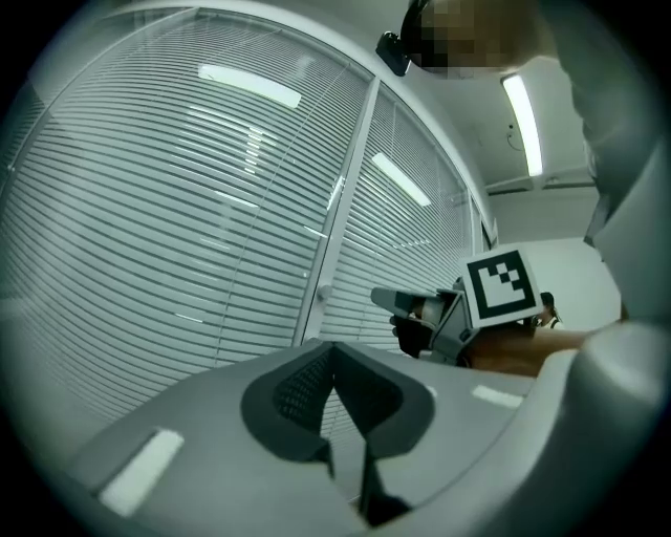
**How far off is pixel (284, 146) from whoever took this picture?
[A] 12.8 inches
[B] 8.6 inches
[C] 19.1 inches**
[A] 12.8 inches

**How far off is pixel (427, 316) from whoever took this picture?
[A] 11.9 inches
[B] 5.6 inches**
[B] 5.6 inches

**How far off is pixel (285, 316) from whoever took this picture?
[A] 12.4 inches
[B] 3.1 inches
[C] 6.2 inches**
[A] 12.4 inches

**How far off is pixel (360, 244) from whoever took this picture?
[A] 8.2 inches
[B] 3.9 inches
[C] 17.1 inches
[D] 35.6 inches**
[C] 17.1 inches

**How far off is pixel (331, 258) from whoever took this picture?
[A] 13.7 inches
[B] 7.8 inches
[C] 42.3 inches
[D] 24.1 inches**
[A] 13.7 inches

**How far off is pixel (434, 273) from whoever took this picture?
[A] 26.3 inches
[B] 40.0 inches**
[A] 26.3 inches

